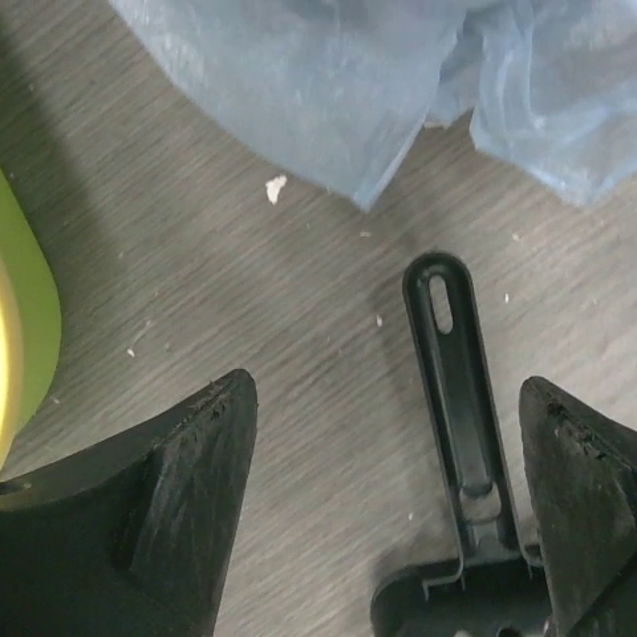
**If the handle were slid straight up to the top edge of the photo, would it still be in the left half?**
No.

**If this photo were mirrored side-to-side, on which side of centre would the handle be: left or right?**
Left.

